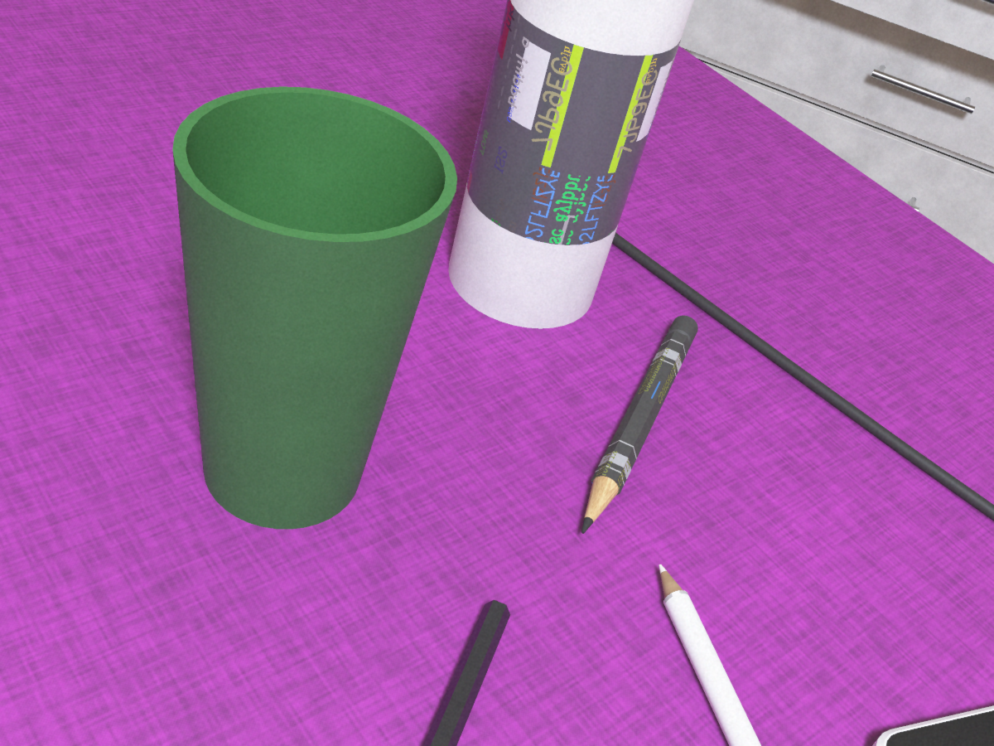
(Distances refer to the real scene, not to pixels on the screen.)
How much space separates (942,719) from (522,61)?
0.786 feet

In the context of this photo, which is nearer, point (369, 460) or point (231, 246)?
point (231, 246)

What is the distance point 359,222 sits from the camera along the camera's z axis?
1.027ft

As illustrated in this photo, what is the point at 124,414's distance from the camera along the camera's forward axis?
347 millimetres

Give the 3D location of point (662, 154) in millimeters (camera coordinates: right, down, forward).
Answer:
(83, -109, 548)

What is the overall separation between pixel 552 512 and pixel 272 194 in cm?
13.4

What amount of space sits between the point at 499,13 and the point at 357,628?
431 mm

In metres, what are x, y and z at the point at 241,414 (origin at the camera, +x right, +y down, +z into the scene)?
(-0.068, 0.011, 0.292)

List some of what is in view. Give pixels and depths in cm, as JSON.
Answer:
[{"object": "cup", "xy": [301, 295], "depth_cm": 25.7}]

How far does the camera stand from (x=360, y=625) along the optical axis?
30.7 cm

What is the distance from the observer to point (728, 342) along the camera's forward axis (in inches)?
17.41

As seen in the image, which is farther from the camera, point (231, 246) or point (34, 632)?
point (34, 632)

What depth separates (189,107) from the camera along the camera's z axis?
48.9cm

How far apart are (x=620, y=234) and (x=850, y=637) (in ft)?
0.691

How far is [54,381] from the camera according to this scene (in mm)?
351

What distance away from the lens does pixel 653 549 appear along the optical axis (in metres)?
0.351

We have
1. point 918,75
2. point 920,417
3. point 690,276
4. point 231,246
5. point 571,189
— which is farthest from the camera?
point 918,75

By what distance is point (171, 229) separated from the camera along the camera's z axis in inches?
16.60
